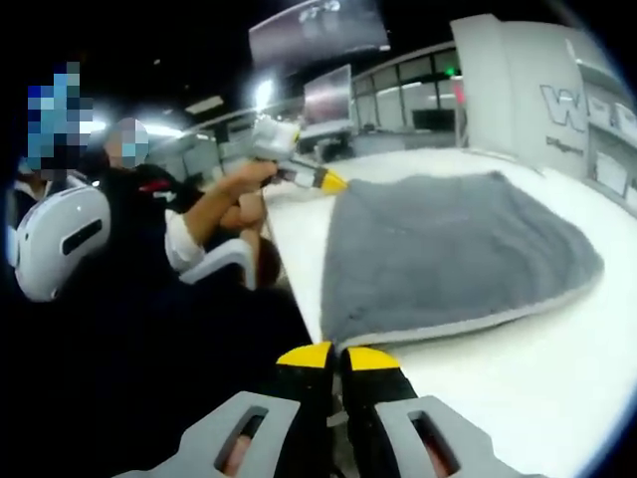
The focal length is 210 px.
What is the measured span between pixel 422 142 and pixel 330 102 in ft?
6.13

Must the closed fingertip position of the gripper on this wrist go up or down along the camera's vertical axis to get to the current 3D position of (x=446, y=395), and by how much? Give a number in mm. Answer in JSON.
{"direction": "down", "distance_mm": 28}

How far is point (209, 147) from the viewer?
355.3cm

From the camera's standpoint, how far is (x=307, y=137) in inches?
24.05

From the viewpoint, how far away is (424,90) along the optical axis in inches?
115.43

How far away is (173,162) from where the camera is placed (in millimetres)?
3272

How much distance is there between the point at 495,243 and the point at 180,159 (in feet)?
16.26

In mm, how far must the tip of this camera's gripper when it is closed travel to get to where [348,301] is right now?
30

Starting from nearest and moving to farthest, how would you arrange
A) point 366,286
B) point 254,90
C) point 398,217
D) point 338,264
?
point 366,286 → point 338,264 → point 398,217 → point 254,90

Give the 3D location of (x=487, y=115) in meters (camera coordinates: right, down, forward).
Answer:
(1.902, -1.621, 1.661)

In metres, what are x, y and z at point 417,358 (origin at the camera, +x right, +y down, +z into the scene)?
(0.053, 0.069, 0.110)

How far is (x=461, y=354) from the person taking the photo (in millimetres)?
104

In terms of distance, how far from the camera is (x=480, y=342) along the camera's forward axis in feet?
0.35

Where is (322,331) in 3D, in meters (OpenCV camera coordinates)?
(-0.006, 0.058, 0.138)

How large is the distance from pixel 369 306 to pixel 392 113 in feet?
16.82

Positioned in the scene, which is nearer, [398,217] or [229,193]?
[398,217]

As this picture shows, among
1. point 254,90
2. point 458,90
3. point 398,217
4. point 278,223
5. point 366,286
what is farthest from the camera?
point 254,90

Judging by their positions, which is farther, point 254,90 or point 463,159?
point 254,90

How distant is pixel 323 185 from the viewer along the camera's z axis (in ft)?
1.22

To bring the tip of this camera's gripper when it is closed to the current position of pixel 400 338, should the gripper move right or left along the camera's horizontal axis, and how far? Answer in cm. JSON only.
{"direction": "right", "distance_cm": 2.9}

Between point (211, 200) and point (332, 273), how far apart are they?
313 millimetres

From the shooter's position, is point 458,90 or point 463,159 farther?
point 458,90

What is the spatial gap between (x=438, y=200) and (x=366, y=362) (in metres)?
0.26

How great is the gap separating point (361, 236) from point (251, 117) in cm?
476.2

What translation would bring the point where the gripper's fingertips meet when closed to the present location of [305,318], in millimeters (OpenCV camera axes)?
(-31, -1, 27)

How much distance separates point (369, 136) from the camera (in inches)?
90.79

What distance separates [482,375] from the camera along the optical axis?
0.09 m
